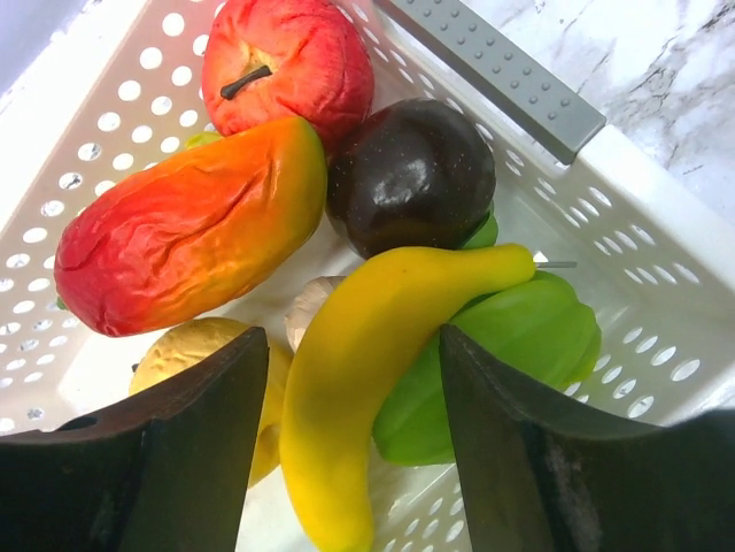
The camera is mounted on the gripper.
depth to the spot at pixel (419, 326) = 5.4 inches
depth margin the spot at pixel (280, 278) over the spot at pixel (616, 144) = 4.1 inches
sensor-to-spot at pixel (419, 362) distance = 5.8 inches
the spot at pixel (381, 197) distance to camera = 6.0 inches
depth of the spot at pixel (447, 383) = 5.4 inches
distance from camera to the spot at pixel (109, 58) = 6.6 inches
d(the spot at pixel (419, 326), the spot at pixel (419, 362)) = 0.6 inches
